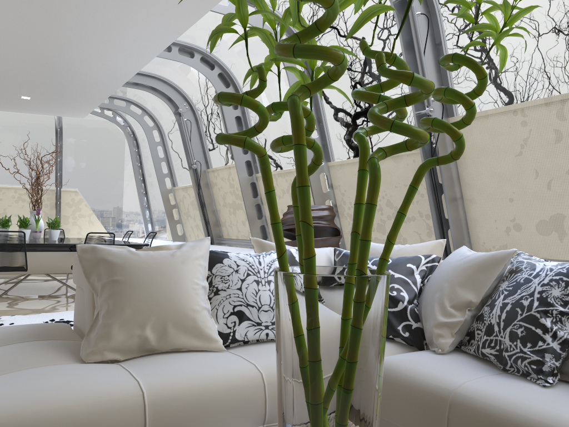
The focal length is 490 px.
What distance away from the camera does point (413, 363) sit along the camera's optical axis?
200 centimetres

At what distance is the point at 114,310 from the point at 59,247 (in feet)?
15.6

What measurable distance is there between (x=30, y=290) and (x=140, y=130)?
3874 mm

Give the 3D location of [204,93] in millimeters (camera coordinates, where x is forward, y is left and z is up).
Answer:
(7167, 1168, 1750)

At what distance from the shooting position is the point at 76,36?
4.99 m

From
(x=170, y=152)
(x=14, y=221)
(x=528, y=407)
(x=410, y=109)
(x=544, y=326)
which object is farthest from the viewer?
(x=14, y=221)

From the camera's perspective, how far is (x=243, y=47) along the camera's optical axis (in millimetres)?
5765

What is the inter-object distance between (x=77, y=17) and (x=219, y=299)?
353 cm

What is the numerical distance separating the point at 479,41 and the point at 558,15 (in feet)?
9.24

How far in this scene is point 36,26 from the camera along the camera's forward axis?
15.6 feet

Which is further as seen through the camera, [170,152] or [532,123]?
[170,152]

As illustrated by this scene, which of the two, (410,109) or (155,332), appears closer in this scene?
(155,332)

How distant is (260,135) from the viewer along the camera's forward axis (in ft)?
20.8

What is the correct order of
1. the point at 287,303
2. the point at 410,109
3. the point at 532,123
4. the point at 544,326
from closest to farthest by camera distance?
the point at 287,303
the point at 544,326
the point at 532,123
the point at 410,109

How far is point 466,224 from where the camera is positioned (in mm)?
4041

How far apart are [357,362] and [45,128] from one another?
10.4 metres

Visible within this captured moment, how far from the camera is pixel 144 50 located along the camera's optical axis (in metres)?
5.34

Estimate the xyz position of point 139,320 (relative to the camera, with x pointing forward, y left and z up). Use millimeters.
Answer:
(1992, 585, -432)

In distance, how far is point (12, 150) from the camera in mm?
9686

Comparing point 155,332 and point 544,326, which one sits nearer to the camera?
point 544,326

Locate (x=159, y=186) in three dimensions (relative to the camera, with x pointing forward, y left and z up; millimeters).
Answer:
(9043, 2300, 495)

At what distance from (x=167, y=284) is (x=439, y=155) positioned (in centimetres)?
259

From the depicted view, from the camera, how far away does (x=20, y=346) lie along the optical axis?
2.06m
